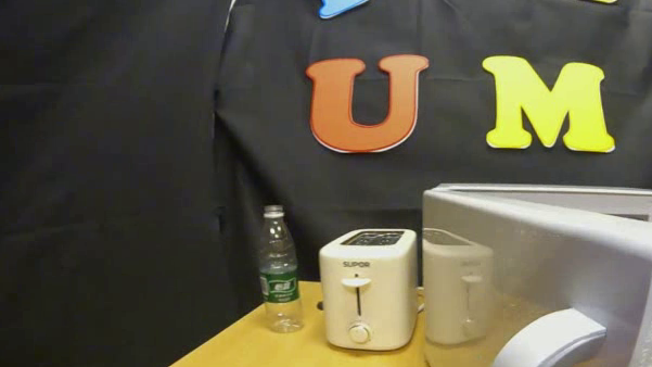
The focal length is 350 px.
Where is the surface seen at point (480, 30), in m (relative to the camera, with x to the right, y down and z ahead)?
(0.365, -0.481, 0.782)

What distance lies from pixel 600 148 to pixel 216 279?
3.403ft

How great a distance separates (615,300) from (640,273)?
0.016 meters

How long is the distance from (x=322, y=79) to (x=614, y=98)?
0.762 m

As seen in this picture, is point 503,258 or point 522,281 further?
point 503,258

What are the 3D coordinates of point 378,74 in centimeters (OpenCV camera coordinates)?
(11.4, -31.6, 83.9)

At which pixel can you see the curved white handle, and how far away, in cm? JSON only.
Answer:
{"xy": [537, 356], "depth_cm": 8.6}

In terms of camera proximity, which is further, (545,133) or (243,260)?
(243,260)

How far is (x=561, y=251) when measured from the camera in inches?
4.42

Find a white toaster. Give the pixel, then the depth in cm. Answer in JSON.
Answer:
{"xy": [369, 287], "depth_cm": 41.3}

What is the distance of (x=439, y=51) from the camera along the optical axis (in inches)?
31.77

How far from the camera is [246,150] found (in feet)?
2.871

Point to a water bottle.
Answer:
(277, 270)

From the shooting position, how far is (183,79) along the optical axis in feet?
2.599

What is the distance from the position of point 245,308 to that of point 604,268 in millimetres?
909

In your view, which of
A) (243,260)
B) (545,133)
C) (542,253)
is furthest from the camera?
(243,260)

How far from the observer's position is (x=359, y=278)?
418mm

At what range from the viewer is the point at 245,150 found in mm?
876

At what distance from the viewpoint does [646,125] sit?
594 millimetres

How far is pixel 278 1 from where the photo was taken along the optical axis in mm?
917
